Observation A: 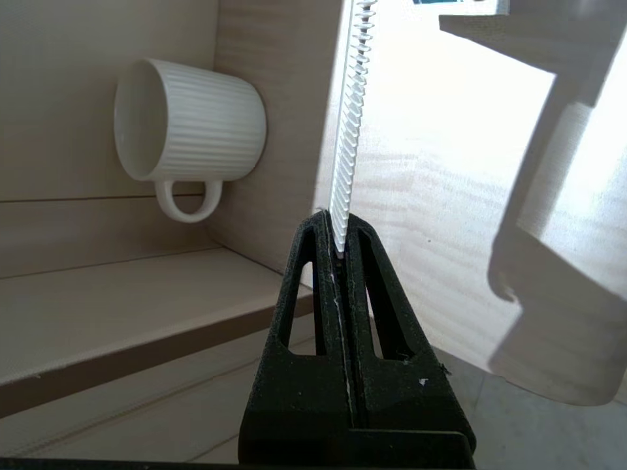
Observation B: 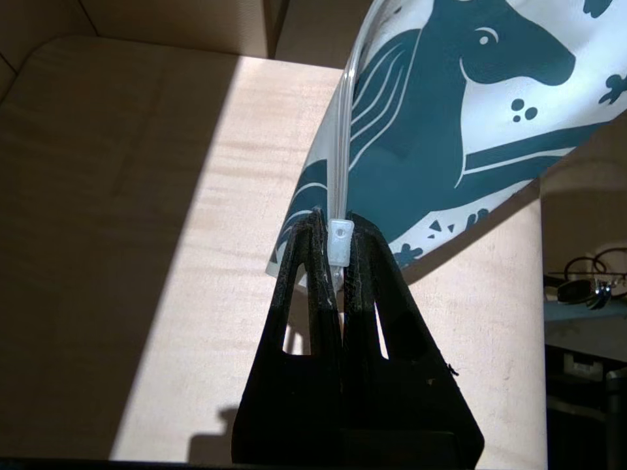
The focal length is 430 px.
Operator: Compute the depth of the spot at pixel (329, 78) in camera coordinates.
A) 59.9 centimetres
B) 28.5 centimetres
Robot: B
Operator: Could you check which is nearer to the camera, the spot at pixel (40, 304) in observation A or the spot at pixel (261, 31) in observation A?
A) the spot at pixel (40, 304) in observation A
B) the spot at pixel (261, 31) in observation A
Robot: A
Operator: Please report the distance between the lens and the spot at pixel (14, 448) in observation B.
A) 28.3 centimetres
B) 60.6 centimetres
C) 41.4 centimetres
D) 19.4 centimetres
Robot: D
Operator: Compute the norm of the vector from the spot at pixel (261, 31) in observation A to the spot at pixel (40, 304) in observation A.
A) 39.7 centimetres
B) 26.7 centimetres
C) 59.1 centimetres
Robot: B
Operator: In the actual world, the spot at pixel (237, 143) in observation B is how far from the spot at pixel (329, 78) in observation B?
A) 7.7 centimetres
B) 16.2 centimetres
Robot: A
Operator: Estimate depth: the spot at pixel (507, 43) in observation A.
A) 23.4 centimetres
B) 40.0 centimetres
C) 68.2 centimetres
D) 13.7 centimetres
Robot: A
